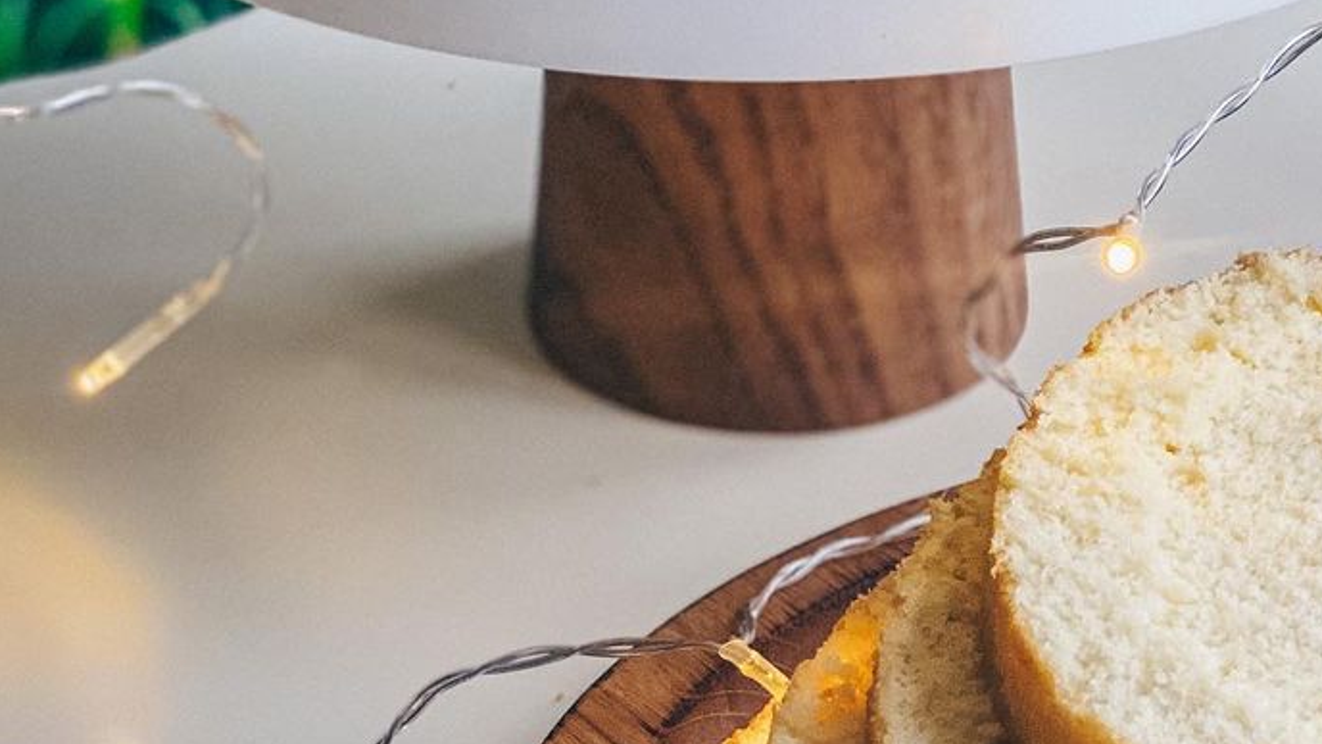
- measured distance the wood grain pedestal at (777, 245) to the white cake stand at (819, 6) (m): 0.147
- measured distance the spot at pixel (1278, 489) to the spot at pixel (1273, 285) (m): 0.048
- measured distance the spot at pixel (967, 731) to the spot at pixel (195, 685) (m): 0.161
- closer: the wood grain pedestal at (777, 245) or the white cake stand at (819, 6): white cake stand
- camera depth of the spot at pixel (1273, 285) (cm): 65.8
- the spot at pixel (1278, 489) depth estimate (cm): 62.0
